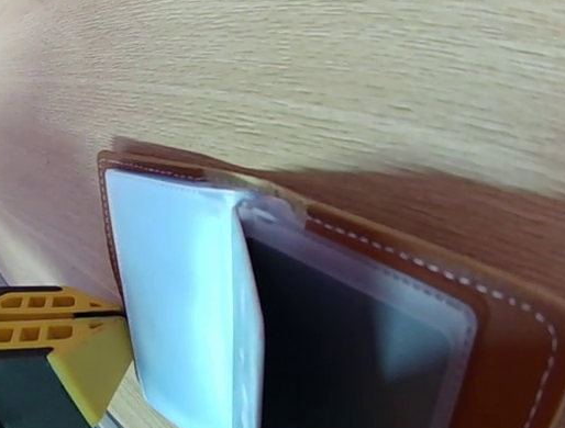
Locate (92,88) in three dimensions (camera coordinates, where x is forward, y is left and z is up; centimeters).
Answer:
(16.5, 7.3, 5.0)

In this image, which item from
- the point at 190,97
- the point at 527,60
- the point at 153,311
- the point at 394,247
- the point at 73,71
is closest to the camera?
the point at 527,60

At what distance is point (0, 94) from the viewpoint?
27.0 centimetres

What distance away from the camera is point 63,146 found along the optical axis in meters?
0.199

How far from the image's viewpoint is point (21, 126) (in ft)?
0.801

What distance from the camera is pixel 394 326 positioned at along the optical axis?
0.083 meters

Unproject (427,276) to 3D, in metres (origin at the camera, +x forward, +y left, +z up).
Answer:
(0.079, -0.026, -0.011)

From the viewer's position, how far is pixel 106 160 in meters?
0.164

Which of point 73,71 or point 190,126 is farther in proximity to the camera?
point 73,71

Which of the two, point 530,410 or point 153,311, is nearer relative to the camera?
point 530,410

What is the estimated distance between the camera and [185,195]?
0.125 m

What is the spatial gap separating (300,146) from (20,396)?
0.126 m

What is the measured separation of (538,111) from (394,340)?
0.049 meters

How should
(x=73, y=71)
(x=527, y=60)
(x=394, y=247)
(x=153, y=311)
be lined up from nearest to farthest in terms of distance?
(x=527, y=60) < (x=394, y=247) < (x=153, y=311) < (x=73, y=71)

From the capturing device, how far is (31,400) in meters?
0.134

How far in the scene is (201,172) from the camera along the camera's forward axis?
0.421 ft

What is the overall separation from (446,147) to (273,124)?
0.140 ft

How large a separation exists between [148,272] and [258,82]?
0.248 ft

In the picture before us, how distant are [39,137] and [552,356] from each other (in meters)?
0.245

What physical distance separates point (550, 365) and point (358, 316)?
0.129 feet

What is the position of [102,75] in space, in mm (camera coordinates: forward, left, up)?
(157, 65, 52)

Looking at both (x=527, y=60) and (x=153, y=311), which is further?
(x=153, y=311)

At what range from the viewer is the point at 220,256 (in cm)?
12.1
